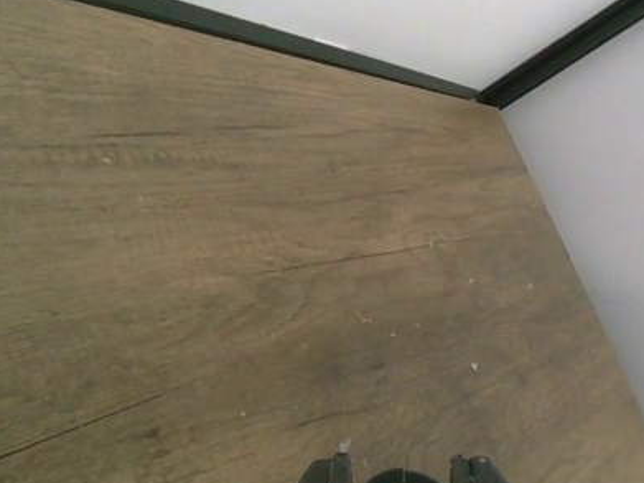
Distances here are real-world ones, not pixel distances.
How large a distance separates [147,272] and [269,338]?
0.076 metres

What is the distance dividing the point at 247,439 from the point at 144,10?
0.917 feet

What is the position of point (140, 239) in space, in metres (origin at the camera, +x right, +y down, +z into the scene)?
(-0.088, 0.000, 0.330)

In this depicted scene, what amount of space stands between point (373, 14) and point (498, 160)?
0.784 ft

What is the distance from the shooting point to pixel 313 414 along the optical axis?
0.356 m

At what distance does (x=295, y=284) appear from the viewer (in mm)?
394

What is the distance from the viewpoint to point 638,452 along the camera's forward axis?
649 millimetres

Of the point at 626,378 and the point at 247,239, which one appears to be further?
the point at 626,378

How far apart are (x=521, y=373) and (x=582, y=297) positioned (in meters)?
0.236

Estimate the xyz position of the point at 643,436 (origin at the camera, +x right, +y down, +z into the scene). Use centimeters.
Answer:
(35.9, 21.8, 67.9)

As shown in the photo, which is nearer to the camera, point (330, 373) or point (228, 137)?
point (330, 373)

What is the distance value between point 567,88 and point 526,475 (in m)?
0.526

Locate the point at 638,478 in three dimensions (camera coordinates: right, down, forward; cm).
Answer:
(32.3, 24.3, 61.9)

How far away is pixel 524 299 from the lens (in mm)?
616

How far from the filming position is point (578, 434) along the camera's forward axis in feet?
1.867

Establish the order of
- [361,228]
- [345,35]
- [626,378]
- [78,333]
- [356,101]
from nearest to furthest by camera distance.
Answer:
[78,333]
[361,228]
[356,101]
[345,35]
[626,378]

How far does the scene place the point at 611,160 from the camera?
0.770 m

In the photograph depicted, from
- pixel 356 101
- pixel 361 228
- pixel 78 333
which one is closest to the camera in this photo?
pixel 78 333

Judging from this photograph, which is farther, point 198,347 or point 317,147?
point 317,147

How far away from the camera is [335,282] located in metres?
0.422

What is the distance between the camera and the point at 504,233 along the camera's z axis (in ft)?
2.128

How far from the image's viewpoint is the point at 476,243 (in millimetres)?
595

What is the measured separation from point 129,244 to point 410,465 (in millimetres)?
212
